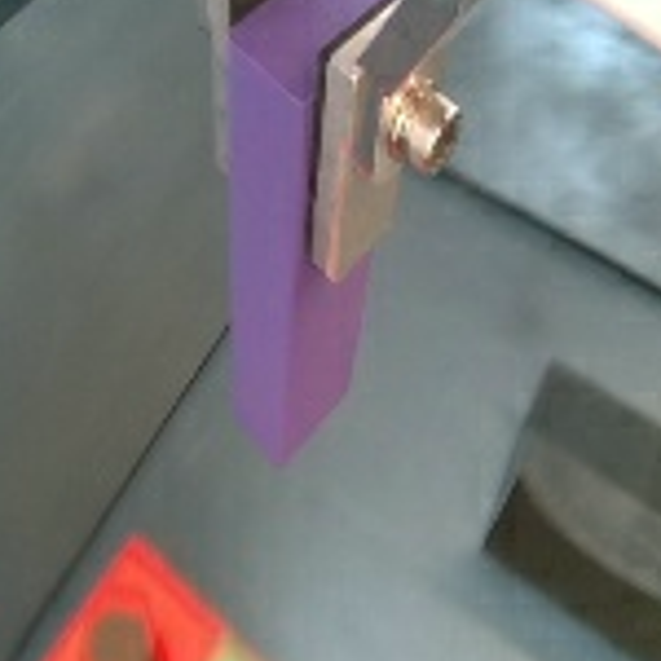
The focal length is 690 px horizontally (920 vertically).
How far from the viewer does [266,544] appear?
43.6 cm

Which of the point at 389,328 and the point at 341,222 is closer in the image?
the point at 341,222

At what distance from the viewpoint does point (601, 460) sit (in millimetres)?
477

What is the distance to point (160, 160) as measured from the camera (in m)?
0.46

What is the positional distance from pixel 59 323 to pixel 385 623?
0.24 meters

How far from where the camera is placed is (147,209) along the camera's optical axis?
1.492 feet

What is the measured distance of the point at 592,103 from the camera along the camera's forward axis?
568 millimetres

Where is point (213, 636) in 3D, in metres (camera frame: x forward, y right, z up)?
(0.356, -0.061, -0.120)

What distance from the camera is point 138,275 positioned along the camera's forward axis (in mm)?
447

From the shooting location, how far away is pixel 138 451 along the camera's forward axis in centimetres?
44.3

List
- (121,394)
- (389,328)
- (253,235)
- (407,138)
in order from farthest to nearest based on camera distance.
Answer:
(389,328) → (121,394) → (253,235) → (407,138)

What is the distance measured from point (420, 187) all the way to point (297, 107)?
0.49m

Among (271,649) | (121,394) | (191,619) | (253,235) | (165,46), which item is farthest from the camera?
(165,46)

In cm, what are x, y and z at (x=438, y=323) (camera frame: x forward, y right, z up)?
(53.2, 8.0, 0.4)

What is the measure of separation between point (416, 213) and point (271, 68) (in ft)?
1.53

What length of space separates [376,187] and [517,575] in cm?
35.3

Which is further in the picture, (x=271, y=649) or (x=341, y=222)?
(x=271, y=649)

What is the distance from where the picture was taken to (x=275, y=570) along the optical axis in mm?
428

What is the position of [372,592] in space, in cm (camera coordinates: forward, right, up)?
(43.0, 2.5, -12.1)

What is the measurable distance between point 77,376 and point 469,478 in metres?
0.26

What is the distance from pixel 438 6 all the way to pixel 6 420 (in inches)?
13.86

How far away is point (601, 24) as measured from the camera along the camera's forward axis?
0.56 meters

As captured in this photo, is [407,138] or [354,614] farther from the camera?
[354,614]
